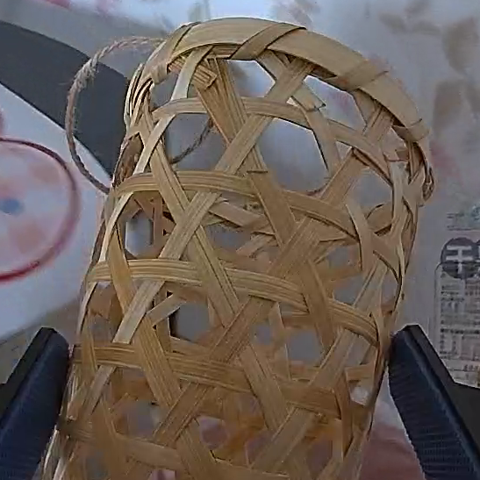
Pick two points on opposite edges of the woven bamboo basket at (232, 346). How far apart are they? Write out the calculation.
True size ≈ 6.6 cm
Edge pixels: (80, 316), (380, 384)
Apparent size = √((380 − 80)² + (384 − 316)²) = 308 px
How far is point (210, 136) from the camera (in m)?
0.122
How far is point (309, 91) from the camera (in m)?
0.121
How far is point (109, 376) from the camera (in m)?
0.104
